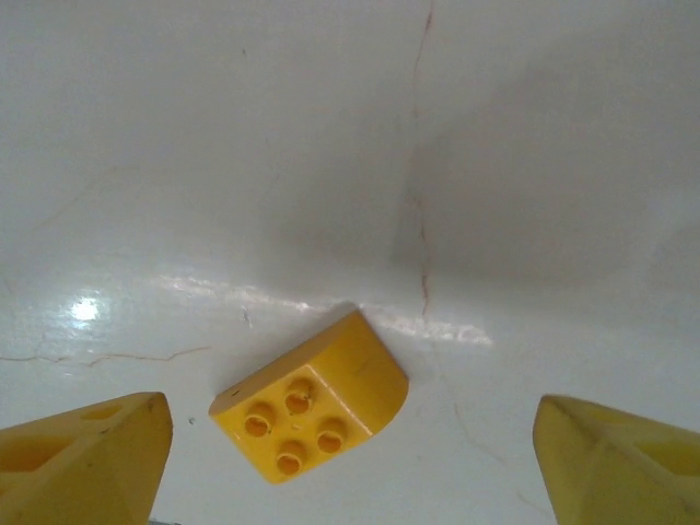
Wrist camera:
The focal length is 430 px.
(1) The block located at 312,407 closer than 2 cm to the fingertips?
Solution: no
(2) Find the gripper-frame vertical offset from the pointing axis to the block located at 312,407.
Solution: down 2.2 cm
